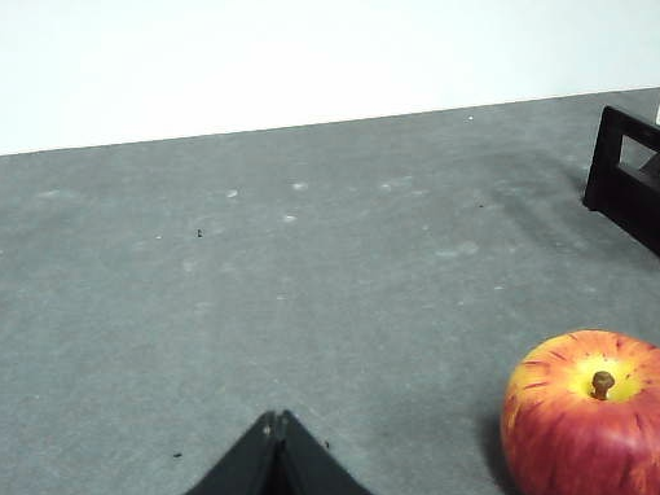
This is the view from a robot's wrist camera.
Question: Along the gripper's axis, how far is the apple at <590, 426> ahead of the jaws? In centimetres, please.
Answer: Approx. 6.2 centimetres

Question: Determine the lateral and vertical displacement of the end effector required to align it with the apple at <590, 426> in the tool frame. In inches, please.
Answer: Right: 4.3 inches, down: 1.4 inches

